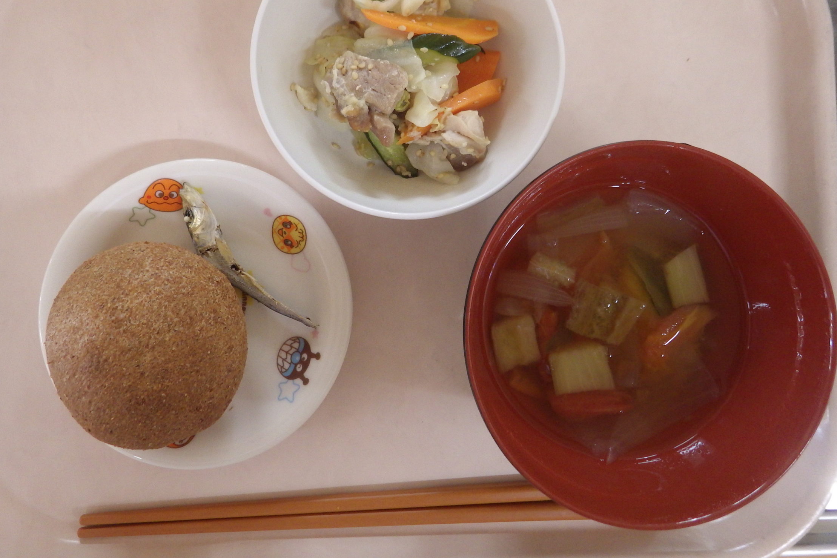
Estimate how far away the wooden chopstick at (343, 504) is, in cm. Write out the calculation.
Opposite edges: (80, 519), (539, 490)
Real size ≈ 18.2 cm
Apparent size = √((539 - 80)² + (519 - 490)²) = 460 px
Focal length ≈ 700 px
Distance = focal length × real size / apparent size = 700 × 18.2 / 460 = 27.7 cm
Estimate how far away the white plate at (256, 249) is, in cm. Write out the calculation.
Opposite edges: (38, 314), (351, 314)
Real size ≈ 12.2 cm
Apparent size = 351 - 38 = 313 px
Distance = focal length × real size / apparent size = 700 × 12.2 / 313 = 27.3 cm
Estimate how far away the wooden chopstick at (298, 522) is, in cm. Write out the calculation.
Opposite edges: (81, 528), (567, 509)
Real size ≈ 19.2 cm
Apparent size = √((567 - 81)² + (528 - 509)²) = 486 px
Distance = focal length × real size / apparent size = 700 × 19.2 / 486 = 27.7 cm
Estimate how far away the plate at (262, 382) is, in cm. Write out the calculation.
Opposite edges: (38, 313), (351, 313)
Real size ≈ 12.2 cm
Apparent size = 351 - 38 = 313 px
Distance = focal length × real size / apparent size = 700 × 12.2 / 313 = 27.3 cm
